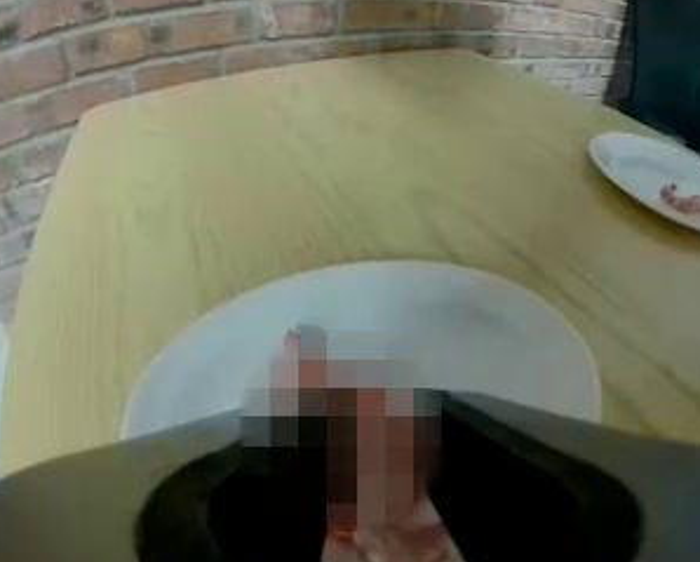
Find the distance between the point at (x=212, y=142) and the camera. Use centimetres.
28.7
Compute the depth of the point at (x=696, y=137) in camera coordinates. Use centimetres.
74.0
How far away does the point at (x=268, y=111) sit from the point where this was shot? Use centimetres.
32.8
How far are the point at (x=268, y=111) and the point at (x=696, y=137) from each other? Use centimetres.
124.6
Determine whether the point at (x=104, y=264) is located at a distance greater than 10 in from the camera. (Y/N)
N
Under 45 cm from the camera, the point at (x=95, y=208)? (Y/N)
Y
